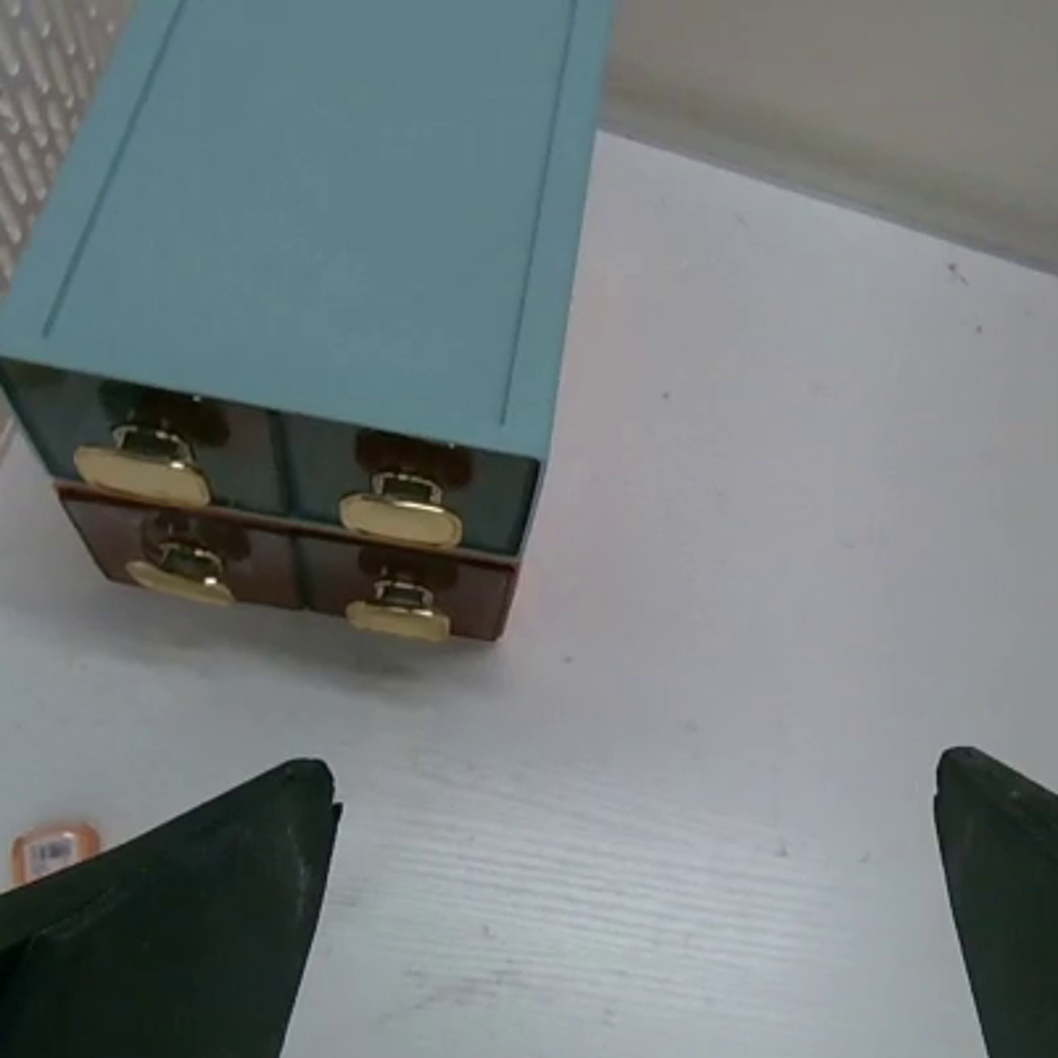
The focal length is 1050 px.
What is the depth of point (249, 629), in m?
0.426
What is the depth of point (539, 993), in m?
0.397
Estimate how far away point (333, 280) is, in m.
0.326
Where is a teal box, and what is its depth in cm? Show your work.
Pixel: (286, 302)
Endpoints: (48, 205), (570, 282)
Size in pixels = √((570 − 48)² + (282 − 205)²) = 528 px
Physical size ≈ 15.9 cm
Depth = focal length × physical size ÷ size in pixels = 1050 × 15.9 ÷ 528 = 31.6 cm
